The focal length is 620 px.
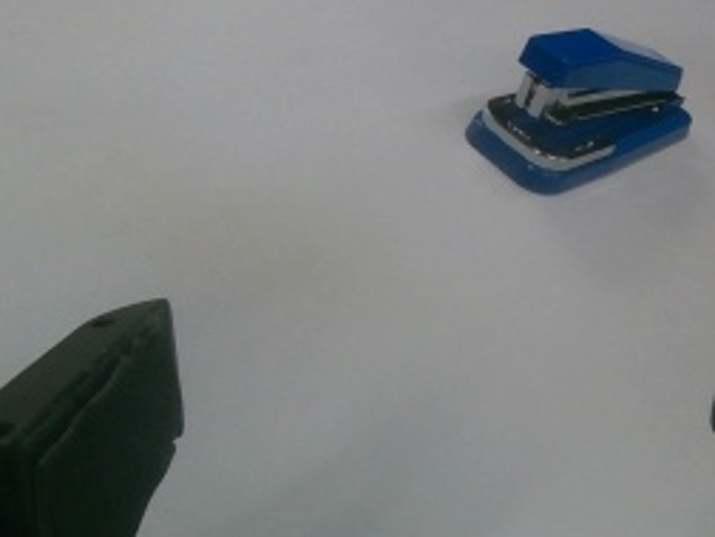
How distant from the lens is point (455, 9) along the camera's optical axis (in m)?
0.404

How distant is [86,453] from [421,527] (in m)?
0.113

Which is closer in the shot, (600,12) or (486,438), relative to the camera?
(486,438)

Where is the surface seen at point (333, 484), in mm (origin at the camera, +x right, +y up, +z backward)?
(-6, -59, -165)

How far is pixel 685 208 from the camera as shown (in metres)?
0.286

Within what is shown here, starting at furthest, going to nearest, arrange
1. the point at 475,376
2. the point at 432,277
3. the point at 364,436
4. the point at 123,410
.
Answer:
the point at 432,277 → the point at 475,376 → the point at 364,436 → the point at 123,410

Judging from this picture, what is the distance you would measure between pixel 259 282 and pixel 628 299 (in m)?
0.141

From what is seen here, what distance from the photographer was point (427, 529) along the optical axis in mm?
160

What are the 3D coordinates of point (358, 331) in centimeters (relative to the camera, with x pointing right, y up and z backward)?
(0.1, -2.1, -20.4)

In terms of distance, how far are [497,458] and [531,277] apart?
0.082 meters

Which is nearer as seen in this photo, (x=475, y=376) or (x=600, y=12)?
(x=475, y=376)

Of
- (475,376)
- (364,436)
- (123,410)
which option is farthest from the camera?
(475,376)

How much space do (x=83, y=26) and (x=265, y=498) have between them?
0.258m

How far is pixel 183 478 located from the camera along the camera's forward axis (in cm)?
16.2

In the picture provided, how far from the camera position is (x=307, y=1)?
0.374 metres

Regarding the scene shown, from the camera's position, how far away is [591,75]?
261mm

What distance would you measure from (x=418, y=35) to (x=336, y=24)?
1.93 inches

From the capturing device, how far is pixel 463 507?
166mm

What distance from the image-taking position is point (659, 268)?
9.89 inches

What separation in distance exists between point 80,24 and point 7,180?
12.1cm

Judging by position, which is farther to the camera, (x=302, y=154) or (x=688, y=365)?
(x=302, y=154)

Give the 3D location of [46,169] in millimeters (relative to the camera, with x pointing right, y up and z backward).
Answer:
(-116, 37, -237)

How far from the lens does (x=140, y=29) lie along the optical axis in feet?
1.042
